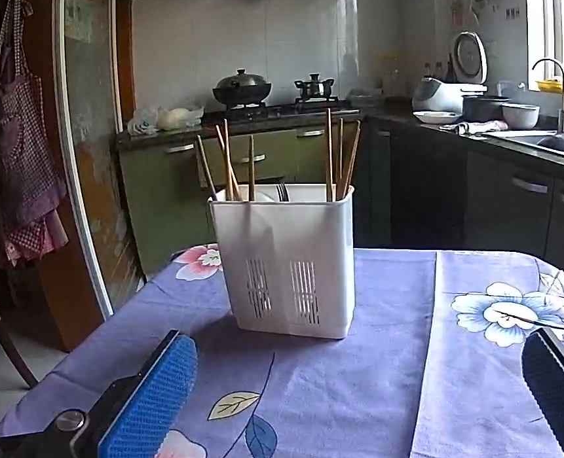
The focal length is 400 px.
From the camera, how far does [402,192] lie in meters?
1.717

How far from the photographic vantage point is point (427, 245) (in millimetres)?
1578

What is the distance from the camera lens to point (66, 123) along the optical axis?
4.052 feet

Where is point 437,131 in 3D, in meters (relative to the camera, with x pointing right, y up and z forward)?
(0.544, 0.350, 1.332)

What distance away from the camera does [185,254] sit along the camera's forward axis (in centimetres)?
70.0

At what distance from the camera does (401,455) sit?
269mm

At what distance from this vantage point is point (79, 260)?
142.9 cm

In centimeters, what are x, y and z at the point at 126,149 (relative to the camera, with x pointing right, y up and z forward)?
(-78.0, 38.2, 186.5)

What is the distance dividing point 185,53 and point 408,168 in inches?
60.13

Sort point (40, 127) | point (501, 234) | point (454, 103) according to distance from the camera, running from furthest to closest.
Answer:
point (454, 103) > point (40, 127) > point (501, 234)

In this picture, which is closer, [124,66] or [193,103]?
[124,66]

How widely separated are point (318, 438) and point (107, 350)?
28.3 centimetres

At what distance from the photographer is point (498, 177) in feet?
3.354

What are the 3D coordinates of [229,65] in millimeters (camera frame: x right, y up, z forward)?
(-347, 989, 2311)

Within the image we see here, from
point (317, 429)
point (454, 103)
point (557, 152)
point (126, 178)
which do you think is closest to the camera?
point (317, 429)

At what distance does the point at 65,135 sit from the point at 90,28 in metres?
0.635

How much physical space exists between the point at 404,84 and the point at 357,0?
650 millimetres

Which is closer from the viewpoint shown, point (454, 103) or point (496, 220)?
point (496, 220)

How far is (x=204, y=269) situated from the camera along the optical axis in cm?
63.5

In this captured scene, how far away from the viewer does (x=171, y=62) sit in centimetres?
224.9

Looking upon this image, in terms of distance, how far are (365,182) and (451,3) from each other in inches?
45.95

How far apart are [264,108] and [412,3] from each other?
1.150m

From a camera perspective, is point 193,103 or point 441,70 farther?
point 193,103
